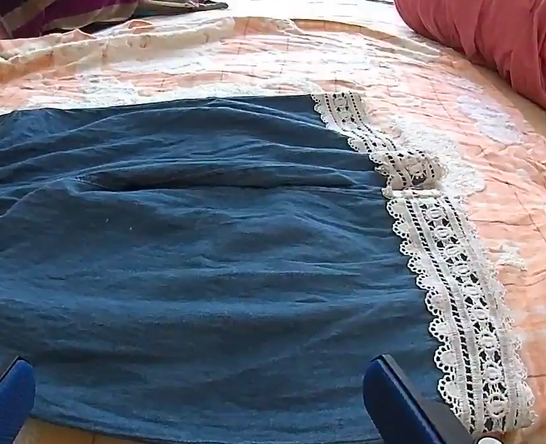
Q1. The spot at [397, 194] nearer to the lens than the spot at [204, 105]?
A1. yes

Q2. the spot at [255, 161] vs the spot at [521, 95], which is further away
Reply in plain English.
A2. Of the pair the spot at [255, 161] and the spot at [521, 95], the one farther out is the spot at [521, 95].

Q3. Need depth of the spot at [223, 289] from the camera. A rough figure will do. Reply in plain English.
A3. The camera sees the spot at [223, 289] at a depth of 9 inches.

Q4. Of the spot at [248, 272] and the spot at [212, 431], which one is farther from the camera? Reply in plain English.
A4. Between the spot at [248, 272] and the spot at [212, 431], the one that lies farther from the camera is the spot at [248, 272].

